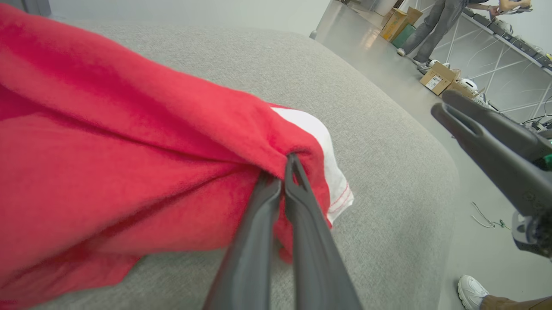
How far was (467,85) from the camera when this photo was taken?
80.97 inches

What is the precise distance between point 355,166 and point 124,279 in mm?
219

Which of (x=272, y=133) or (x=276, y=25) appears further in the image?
(x=276, y=25)

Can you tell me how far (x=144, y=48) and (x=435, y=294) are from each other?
0.38 metres

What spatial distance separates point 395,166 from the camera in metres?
0.28

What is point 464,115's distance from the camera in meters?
0.13

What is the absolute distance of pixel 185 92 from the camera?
0.265ft

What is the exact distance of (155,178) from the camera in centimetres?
7.7

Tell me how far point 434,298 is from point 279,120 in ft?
0.76

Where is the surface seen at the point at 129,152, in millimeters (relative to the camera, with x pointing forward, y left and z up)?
(78, 56, -2)

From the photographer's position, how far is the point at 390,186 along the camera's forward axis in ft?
0.80

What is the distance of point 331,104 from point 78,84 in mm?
275

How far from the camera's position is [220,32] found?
1.056 feet

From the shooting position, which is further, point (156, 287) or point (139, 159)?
point (156, 287)

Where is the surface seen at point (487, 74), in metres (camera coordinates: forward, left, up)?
(2.484, -2.620, 0.915)

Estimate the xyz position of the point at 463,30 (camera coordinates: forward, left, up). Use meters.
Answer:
(2.658, -2.485, 1.568)

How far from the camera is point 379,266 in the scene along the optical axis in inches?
6.86

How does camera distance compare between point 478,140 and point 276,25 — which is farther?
point 276,25

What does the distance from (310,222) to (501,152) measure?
0.13m

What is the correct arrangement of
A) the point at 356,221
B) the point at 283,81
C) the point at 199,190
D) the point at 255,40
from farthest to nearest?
the point at 255,40, the point at 283,81, the point at 356,221, the point at 199,190

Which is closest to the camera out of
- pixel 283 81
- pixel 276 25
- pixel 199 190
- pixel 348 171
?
pixel 199 190

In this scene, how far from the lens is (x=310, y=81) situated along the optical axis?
12.80 inches

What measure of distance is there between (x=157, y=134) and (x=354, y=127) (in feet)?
0.85
